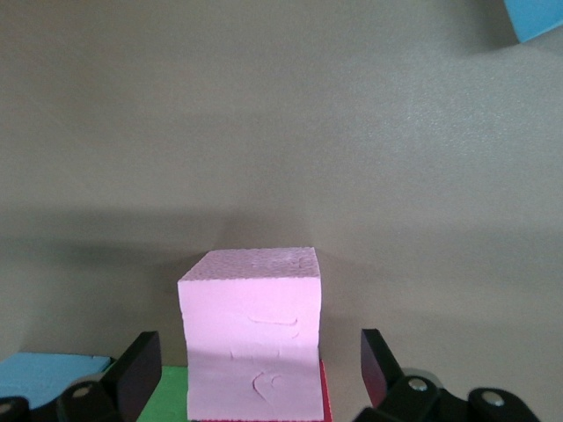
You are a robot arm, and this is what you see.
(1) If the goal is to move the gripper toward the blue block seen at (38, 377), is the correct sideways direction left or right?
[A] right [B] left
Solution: [B] left
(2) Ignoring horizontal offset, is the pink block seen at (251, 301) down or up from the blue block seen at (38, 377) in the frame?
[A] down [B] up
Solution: [B] up
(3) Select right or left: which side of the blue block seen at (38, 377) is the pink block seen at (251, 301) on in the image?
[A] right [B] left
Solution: [A] right
